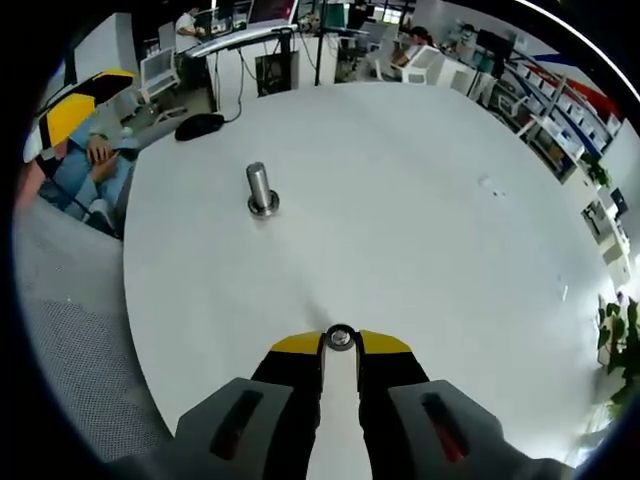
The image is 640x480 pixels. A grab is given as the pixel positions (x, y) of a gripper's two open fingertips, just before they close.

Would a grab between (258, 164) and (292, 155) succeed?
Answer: No

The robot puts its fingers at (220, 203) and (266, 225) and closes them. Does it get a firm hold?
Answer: No

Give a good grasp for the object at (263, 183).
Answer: [[234, 196], [287, 184]]

